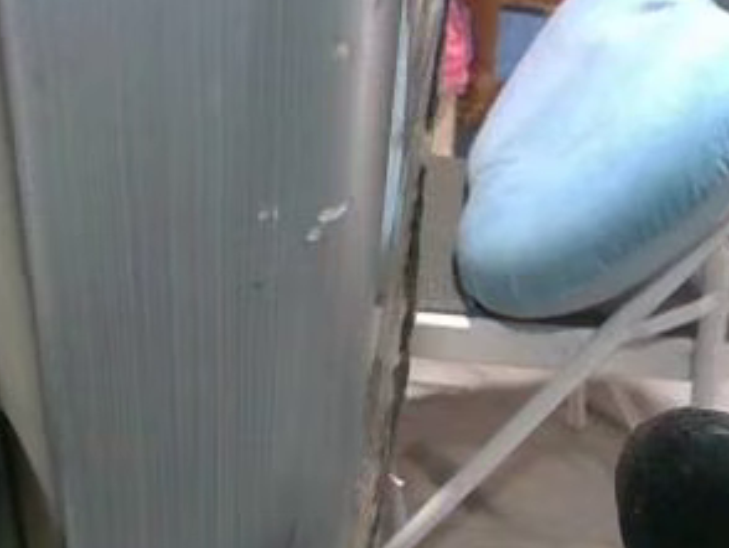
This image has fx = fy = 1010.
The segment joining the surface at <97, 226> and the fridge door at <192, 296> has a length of 0.9 cm.
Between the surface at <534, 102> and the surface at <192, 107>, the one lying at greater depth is the surface at <534, 102>.
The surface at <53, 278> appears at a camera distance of 8.1 cm.
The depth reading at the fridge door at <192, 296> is 8.1 cm.
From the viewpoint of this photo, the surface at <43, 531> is 9.4 cm away.
